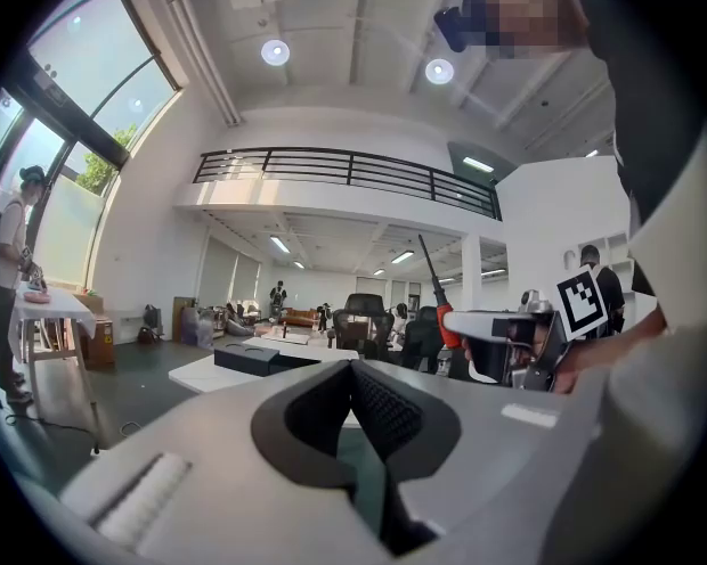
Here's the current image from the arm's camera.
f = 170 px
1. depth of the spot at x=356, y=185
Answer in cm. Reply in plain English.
Along the camera's viewing axis, the spot at x=356, y=185 is 273 cm out.
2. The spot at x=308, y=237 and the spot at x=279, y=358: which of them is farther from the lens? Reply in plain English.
Between the spot at x=308, y=237 and the spot at x=279, y=358, the object deeper in the scene is the spot at x=308, y=237.
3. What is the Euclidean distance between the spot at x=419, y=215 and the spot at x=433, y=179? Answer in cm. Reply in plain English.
As the crow flies, the spot at x=419, y=215 to the spot at x=433, y=179 is 115 cm.
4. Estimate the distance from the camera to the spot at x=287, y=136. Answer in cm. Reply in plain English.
The distance between the camera and the spot at x=287, y=136 comes out to 276 cm.
